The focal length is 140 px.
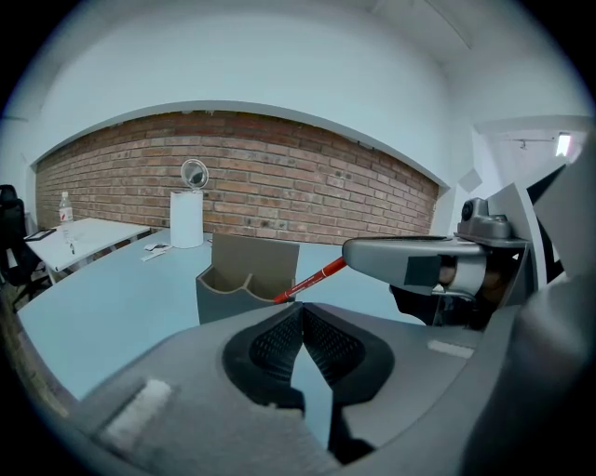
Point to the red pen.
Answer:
(316, 277)

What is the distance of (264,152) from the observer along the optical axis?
64.3cm

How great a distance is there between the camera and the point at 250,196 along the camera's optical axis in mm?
682

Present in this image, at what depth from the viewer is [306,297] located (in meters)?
0.334

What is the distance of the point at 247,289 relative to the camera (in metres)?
0.189

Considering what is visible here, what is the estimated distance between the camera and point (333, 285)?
0.402 m

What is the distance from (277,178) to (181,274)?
0.595 m

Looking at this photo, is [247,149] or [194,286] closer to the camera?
[194,286]

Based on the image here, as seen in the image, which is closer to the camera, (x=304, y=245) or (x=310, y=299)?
(x=310, y=299)

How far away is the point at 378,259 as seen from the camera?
0.299 feet

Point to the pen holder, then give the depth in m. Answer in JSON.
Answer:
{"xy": [244, 277], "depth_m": 0.228}

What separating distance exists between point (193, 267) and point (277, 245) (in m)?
0.312

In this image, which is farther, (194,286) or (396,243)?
(194,286)

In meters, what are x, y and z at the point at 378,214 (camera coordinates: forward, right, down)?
(0.867, 0.536, -0.146)

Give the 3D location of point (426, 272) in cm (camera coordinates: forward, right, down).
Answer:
(6.8, 7.9, 2.3)

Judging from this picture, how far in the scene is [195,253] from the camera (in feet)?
1.435

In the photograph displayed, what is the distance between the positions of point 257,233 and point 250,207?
0.142 meters

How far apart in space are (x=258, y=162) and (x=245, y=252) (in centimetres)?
59.4

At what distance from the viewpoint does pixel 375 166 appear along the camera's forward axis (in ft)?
2.559
